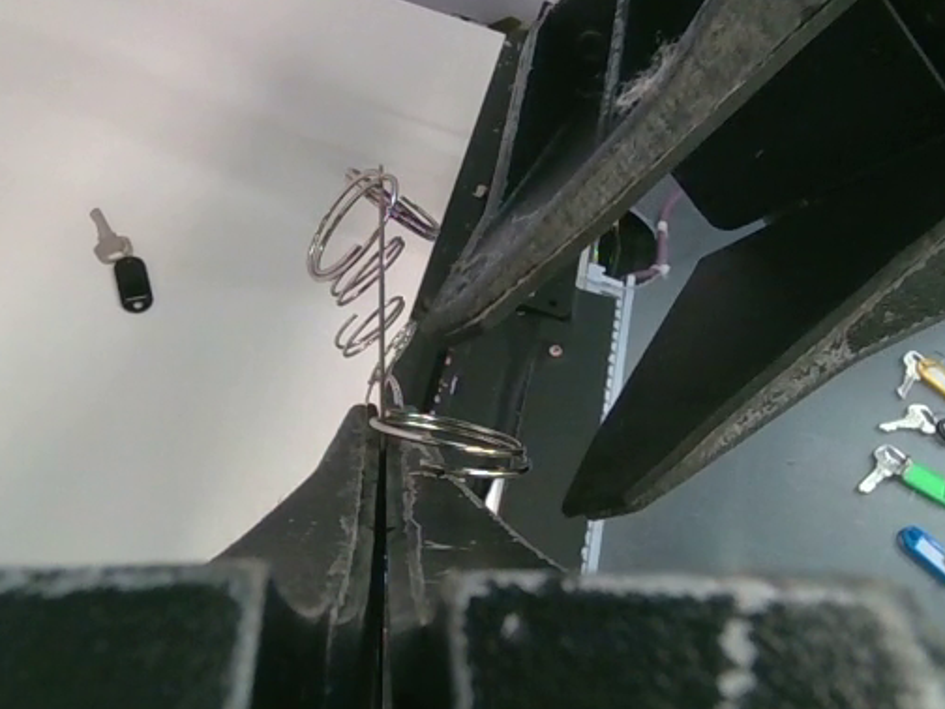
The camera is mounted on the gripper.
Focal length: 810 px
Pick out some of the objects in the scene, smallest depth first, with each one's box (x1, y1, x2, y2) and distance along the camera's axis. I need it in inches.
key with black tag: [90, 208, 154, 313]; 22.4 in
silver key: [90, 208, 133, 264]; 23.1 in
silver key: [857, 445, 911, 495]; 23.3 in

